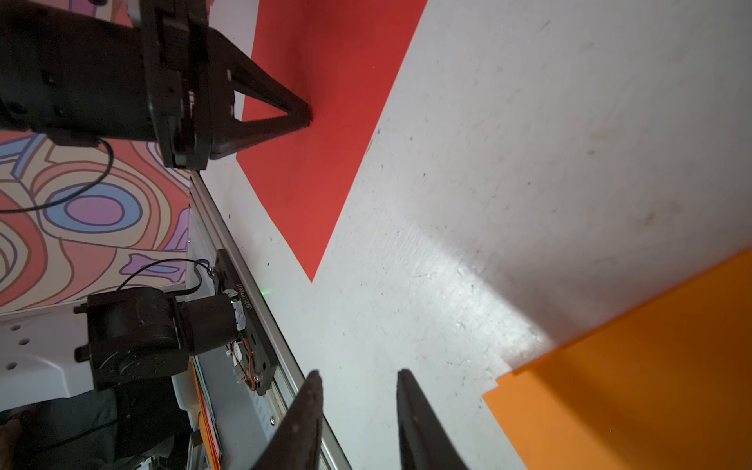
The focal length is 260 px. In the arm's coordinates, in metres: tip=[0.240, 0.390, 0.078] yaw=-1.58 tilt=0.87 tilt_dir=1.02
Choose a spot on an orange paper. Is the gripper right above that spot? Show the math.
Orange paper: pixel (635, 387)
Going straight down, the gripper lands at: (453, 331)
Gap right in the picture ≈ 0.068 m
Gap up in the picture ≈ 0.004 m
Picture right, in the arm's axes = (cos(yaw), sin(yaw)) = (cos(-1.58), sin(-1.58)) = (-0.009, -1.000)
Picture up, in the arm's axes = (-sin(yaw), cos(yaw)) = (1.000, -0.009)
Move = gap right · picture right + gap up · picture up = 0.068 · (-0.009, -1.000) + 0.004 · (1.000, -0.009) = (0.003, -0.068) m
New position = tip + move = (0.240, 0.390) + (0.003, -0.068) = (0.243, 0.322) m
Length of the move = √(0.003² + (-0.068)²) = 0.068 m
Lined up (within 0.02 m)? 0.068 ≥ 0.02, so no
